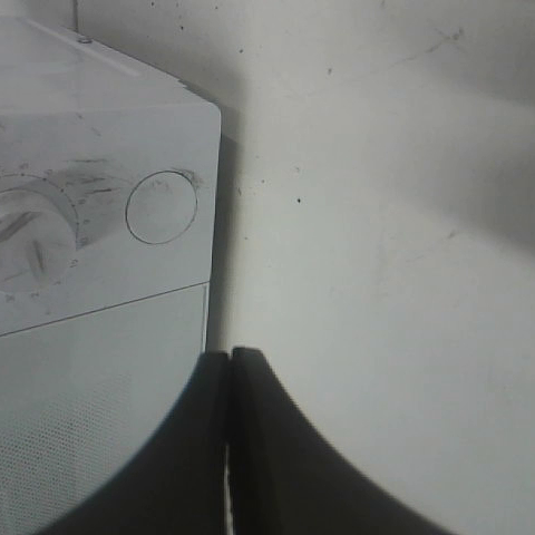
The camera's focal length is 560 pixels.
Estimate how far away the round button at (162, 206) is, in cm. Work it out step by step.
Actual size ≈ 3.5 cm
Opposite edges: (133, 236), (188, 181)
Apparent size = √((188 − 133)² + (236 − 181)²) = 78 px
Distance = focal length × actual size ÷ apparent size = 560 × 3.5 ÷ 78 = 25.1 cm
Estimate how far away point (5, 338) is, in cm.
23.8
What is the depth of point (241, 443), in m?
0.090
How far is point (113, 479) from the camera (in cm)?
7.2
